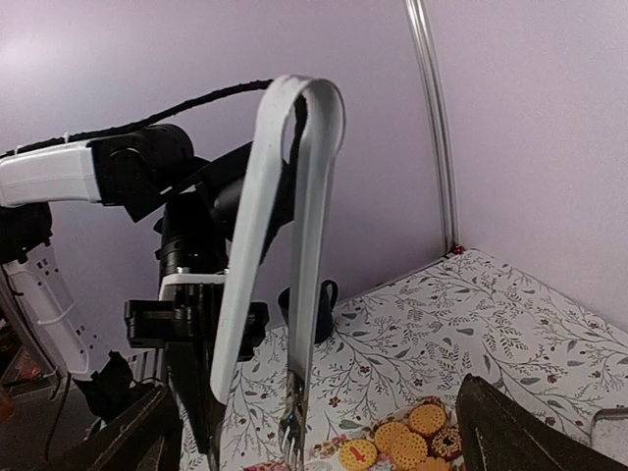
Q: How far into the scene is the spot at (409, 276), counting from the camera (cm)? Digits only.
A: 70.7
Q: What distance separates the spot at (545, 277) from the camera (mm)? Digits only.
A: 546
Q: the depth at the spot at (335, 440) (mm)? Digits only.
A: 372
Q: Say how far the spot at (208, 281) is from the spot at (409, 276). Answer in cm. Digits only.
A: 61.4
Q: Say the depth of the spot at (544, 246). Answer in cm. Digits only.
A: 53.1
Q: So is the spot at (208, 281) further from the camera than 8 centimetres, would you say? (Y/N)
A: Y.
